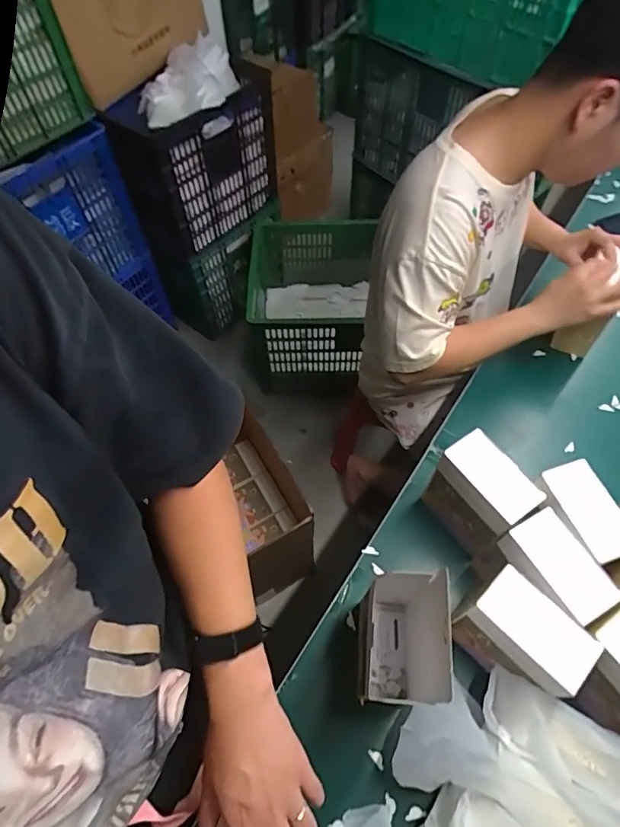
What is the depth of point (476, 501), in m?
0.624
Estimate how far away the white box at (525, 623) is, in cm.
56.7
